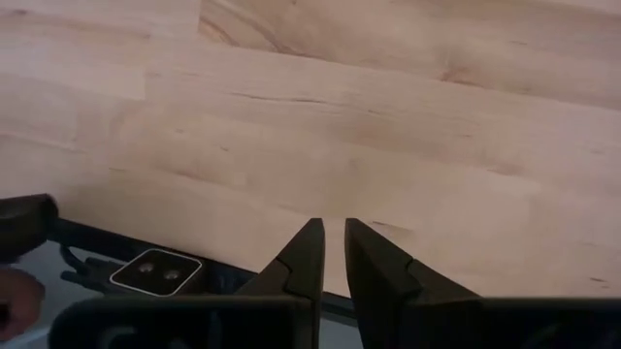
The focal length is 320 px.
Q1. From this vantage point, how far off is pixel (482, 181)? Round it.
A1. around 19 centimeters

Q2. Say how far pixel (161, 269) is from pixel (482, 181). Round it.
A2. around 21 centimeters

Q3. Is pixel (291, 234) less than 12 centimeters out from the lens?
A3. no

